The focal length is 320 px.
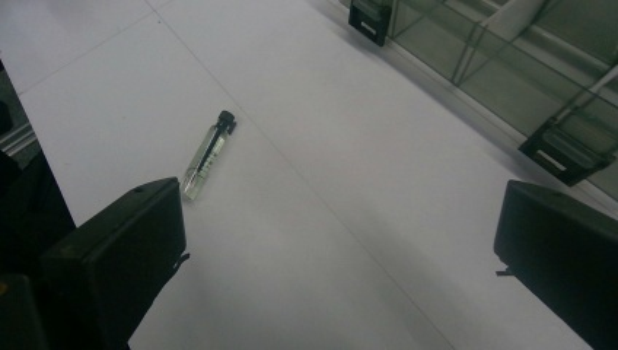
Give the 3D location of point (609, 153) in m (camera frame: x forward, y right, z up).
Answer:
(0.119, 0.114, 0.008)

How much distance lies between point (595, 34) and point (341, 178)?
148 mm

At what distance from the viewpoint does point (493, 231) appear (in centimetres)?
14.1

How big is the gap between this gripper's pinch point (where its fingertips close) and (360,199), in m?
0.045

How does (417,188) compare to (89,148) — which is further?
(89,148)

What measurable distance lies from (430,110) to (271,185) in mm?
93

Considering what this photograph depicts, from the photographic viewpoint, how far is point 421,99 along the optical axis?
17.2 cm

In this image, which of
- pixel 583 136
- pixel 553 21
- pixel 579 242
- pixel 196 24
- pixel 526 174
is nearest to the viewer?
pixel 579 242

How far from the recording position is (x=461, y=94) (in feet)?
0.556

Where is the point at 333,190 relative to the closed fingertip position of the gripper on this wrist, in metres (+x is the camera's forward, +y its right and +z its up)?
(0.045, 0.003, -0.001)

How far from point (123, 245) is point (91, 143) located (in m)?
0.156

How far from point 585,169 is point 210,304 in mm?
169

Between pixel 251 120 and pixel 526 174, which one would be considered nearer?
pixel 526 174

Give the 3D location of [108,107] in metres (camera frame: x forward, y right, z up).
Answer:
(0.196, -0.125, 0.042)

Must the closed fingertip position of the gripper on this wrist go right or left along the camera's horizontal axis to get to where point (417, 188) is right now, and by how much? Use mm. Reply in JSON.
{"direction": "right", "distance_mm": 44}

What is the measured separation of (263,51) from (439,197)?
136 mm

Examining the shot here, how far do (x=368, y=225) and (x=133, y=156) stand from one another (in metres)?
0.136

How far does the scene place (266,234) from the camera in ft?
0.502

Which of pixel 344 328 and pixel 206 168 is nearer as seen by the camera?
pixel 344 328

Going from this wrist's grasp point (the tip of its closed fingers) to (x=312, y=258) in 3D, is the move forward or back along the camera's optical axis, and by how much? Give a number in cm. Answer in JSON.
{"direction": "forward", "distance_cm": 3.4}

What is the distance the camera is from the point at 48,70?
0.703 feet

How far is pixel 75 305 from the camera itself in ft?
0.187

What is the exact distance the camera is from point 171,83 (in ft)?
0.649

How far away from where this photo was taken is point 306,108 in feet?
0.586

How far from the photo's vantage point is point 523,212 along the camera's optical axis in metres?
0.081

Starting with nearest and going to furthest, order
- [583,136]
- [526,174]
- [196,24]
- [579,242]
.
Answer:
1. [579,242]
2. [583,136]
3. [526,174]
4. [196,24]

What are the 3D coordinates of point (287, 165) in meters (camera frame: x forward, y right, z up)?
(0.166, -0.011, 0.005)
